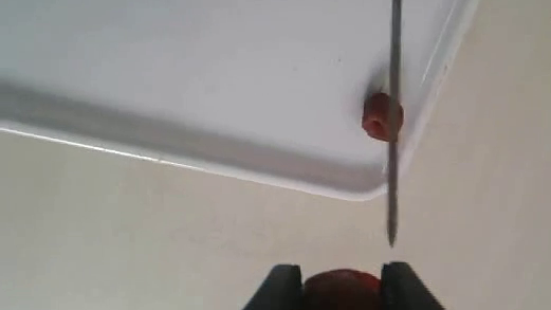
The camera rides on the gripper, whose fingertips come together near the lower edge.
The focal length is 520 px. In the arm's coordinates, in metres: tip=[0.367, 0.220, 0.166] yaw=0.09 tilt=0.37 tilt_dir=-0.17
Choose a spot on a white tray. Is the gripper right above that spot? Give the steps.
White tray: at (217, 48)
Spot straight below the gripper: (343, 303)
Gap right in the picture ≈ 0.001 m
Gap up in the picture ≈ 0.016 m
Picture right, in the arm's axes = (cos(yaw), sin(yaw)) = (cos(0.09), sin(0.09)) = (0.996, 0.090)
Picture up, in the arm's axes = (-sin(yaw), cos(yaw)) = (-0.090, 0.996)
Move = gap right × picture right + gap up × picture up = 0.001 × (0.996, 0.090) + 0.016 × (-0.090, 0.996) = (0.000, 0.016) m
New position = tip + move = (0.367, 0.220) + (0.000, 0.016) = (0.367, 0.236) m
Distance to move = √(0.000² + 0.016²) = 0.016 m
Lined up (within 0.02 m)? 0.016 < 0.02, so yes
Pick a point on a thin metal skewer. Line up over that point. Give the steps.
Thin metal skewer: at (393, 190)
Spot straight below the gripper: (343, 303)
Gap right in the picture ≈ 0.109 m
Gap up in the picture ≈ -0.085 m (measured parallel to the ground, though from here the point appears above the landing spot)
Picture right, in the arm's axes = (cos(yaw), sin(yaw)) = (cos(0.09), sin(0.09)) = (0.996, 0.090)
Picture up, in the arm's axes = (-sin(yaw), cos(yaw)) = (-0.090, 0.996)
Move = gap right × picture right + gap up × picture up = 0.109 × (0.996, 0.090) + (-0.085) × (-0.090, 0.996) = (0.116, -0.075) m
New position = tip + move = (0.367, 0.220) + (0.116, -0.075) = (0.483, 0.145) m
Distance to move = √(0.116² + (-0.075)²) = 0.138 m
Lined up to begin with (within 0.02 m)? 0.138 ≥ 0.02, so no
